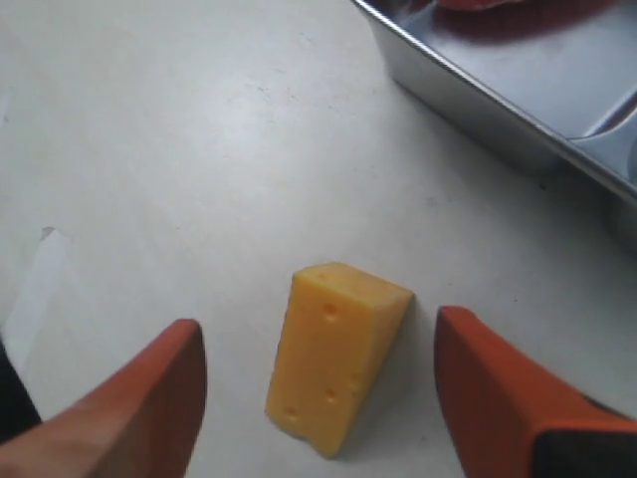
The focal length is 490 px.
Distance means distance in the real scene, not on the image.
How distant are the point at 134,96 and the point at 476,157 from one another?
7.35 inches

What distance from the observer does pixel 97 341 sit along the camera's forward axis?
23.0 cm

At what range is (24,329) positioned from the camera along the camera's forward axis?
9.53 inches

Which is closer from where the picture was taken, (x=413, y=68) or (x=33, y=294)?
(x=413, y=68)

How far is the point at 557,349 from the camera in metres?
0.183

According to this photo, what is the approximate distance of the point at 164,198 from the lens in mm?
248

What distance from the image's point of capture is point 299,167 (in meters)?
0.235

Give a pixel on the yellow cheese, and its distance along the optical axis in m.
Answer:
(333, 368), 0.160 m

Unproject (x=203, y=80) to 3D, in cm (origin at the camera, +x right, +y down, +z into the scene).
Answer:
(-6.2, -7.5, 26.8)

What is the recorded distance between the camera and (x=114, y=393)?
8.3 centimetres

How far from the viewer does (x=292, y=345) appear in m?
0.164

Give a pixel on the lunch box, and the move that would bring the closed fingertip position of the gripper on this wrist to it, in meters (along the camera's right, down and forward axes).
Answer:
[478,95], offset (0.051, -0.073, 0.040)

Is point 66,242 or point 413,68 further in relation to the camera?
point 66,242

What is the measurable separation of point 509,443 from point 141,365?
0.215 ft

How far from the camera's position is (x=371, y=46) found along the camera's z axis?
9.78 inches

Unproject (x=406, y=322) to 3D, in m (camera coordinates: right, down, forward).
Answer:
(0.036, 0.042, 0.199)

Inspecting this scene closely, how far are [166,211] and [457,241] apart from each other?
0.140 meters

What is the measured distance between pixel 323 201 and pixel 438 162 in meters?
0.054

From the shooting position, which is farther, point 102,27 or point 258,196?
point 102,27
